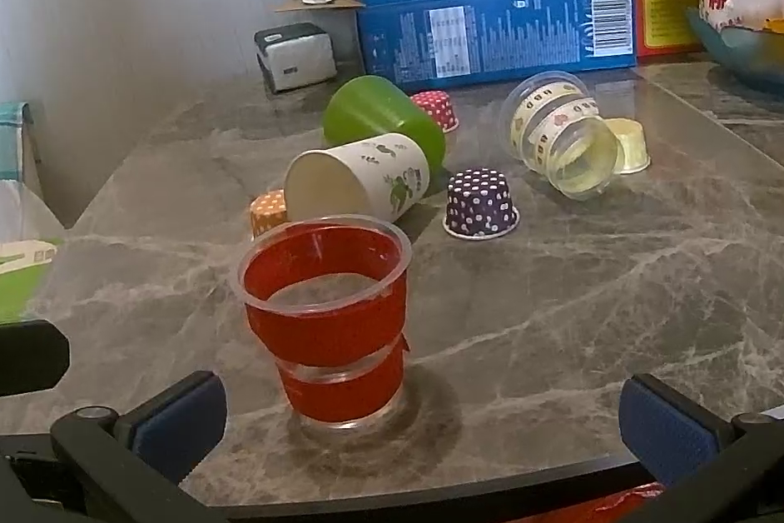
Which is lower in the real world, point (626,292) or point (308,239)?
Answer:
point (626,292)
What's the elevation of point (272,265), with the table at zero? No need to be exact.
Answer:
67 mm
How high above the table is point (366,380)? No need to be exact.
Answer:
29 mm
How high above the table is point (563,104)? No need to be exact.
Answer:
60 mm
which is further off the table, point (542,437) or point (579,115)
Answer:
point (579,115)
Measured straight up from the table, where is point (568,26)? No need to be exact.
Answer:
53 mm
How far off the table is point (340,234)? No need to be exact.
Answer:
72 mm
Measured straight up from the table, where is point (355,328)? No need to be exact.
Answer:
58 mm
